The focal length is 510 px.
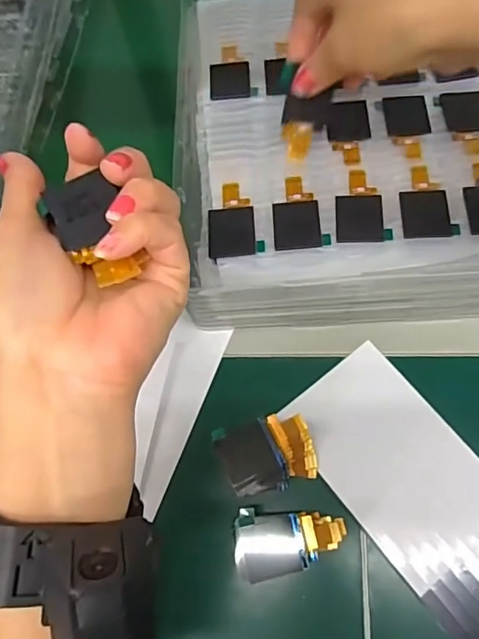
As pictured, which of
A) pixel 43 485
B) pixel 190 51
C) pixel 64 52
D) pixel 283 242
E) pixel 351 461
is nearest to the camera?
pixel 43 485

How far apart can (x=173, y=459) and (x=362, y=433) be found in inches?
4.89

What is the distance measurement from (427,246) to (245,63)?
186mm

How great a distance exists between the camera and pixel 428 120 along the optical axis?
322 millimetres

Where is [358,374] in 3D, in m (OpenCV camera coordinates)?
(0.081, 0.037, 0.338)

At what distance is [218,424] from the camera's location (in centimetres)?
34.5

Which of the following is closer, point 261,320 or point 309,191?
point 309,191

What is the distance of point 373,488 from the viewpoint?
0.33 metres

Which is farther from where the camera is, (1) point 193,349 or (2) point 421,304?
(1) point 193,349

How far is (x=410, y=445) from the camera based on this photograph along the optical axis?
327mm

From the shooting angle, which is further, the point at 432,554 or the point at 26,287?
the point at 432,554

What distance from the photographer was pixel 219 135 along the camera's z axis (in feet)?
1.12

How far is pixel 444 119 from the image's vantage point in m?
0.32

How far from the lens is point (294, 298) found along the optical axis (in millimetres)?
317

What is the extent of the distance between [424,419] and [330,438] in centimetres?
6.3

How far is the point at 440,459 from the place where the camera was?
319 mm

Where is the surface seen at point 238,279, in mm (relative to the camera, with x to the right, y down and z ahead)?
(0, -24, 304)

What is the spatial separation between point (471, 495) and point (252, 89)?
304 millimetres

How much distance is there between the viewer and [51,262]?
0.660ft

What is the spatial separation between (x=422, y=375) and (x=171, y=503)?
0.908ft

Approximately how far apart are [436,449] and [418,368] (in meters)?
0.17

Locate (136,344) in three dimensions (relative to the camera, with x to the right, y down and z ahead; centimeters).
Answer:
(-3.8, 0.9, 19.4)

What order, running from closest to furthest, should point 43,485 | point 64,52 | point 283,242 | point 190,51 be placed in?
point 43,485 → point 283,242 → point 190,51 → point 64,52
